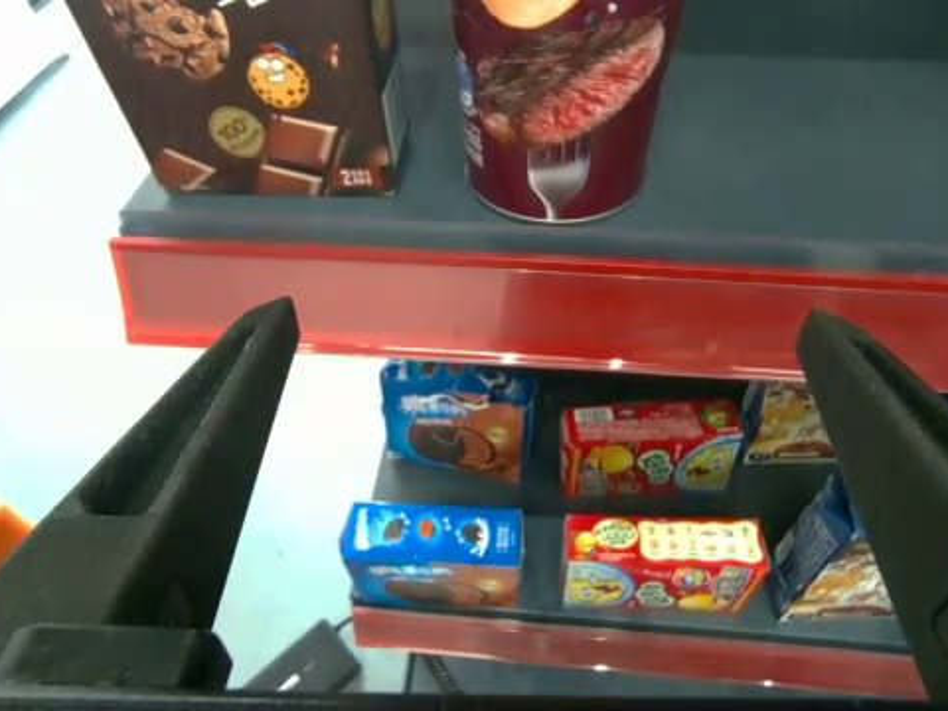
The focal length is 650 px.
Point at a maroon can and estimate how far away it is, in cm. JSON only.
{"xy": [559, 58], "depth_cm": 17.9}
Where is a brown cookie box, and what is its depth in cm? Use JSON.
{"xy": [234, 137], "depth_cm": 21.5}
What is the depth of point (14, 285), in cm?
153.4
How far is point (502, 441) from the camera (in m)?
0.58
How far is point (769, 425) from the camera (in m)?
0.58
